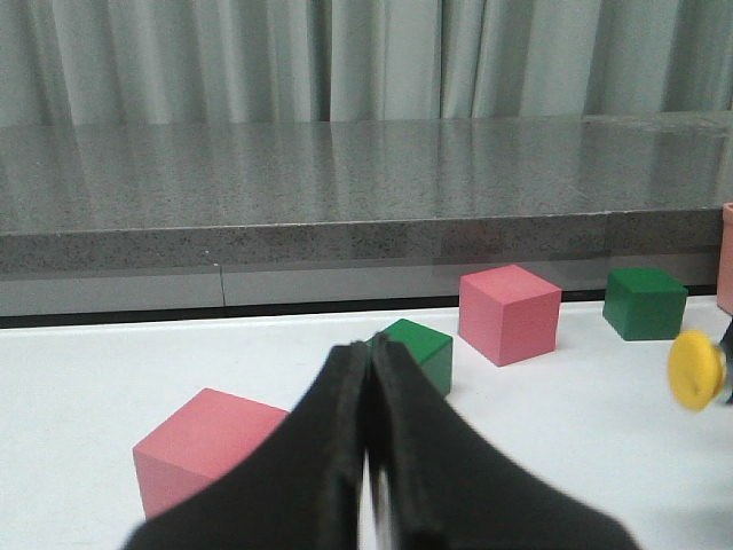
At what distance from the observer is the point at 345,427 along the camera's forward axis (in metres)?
0.084

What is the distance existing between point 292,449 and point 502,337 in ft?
1.320

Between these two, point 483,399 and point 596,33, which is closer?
point 483,399

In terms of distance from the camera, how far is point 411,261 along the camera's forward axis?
552 mm

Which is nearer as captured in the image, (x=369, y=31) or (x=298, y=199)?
(x=298, y=199)

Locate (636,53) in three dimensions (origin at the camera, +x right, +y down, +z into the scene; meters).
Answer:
(0.554, -0.405, 1.168)

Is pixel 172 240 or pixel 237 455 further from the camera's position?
pixel 172 240

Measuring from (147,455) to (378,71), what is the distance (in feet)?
3.162

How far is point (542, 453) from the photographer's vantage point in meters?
0.376

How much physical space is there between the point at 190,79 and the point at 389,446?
3.777 feet

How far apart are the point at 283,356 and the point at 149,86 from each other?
0.812m

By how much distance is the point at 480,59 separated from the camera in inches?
43.75

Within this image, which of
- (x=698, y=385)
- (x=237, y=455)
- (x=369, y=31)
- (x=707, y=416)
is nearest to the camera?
(x=698, y=385)

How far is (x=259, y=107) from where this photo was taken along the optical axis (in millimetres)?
1135

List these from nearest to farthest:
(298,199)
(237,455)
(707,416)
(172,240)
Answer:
(237,455)
(707,416)
(172,240)
(298,199)

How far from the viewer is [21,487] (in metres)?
0.355

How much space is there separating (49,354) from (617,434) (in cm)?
46.8

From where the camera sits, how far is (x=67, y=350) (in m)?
0.508

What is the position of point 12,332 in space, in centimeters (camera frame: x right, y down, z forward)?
(-33.8, 7.9, 53.8)

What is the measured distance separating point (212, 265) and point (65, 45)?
76.3 centimetres

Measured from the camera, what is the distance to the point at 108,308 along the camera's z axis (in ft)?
1.804

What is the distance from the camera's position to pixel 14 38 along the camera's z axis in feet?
3.452

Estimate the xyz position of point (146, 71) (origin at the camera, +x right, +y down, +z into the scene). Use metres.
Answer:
(-0.426, -0.342, 1.088)
